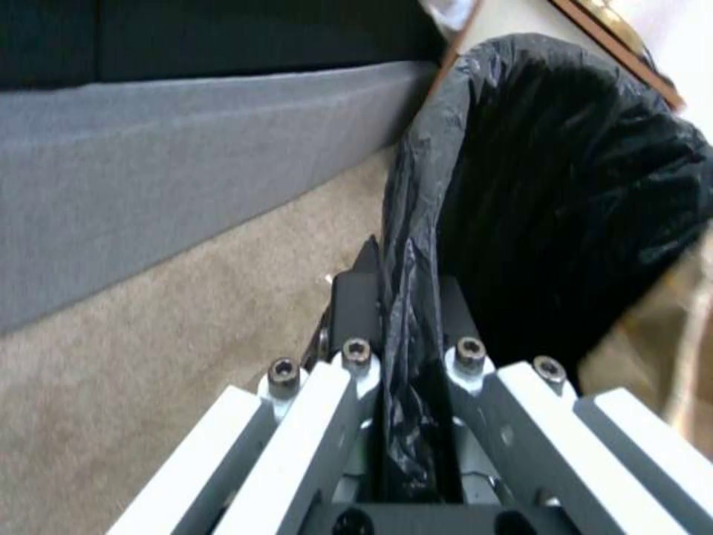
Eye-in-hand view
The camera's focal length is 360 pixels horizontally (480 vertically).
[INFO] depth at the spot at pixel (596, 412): 7cm
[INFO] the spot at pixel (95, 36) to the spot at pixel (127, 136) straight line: 6cm
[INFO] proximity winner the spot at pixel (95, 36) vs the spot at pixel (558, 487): the spot at pixel (558, 487)
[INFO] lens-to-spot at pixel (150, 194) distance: 39cm
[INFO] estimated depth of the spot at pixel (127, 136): 33cm
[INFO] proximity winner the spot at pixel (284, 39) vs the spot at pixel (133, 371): the spot at pixel (133, 371)
